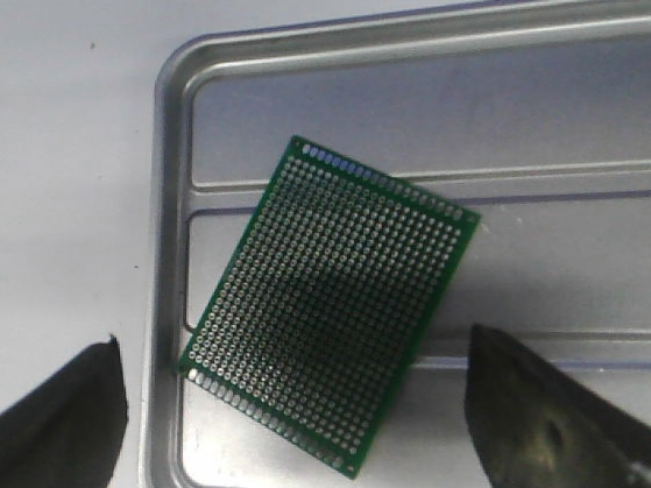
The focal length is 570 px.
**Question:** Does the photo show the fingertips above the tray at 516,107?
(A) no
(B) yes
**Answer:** A

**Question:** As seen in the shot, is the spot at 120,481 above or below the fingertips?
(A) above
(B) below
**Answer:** B

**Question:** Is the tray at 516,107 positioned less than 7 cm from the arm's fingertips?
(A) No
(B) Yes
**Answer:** A

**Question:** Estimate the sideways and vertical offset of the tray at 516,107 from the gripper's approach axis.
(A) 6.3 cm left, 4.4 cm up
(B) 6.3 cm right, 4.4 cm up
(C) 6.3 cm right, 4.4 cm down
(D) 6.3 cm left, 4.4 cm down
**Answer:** B

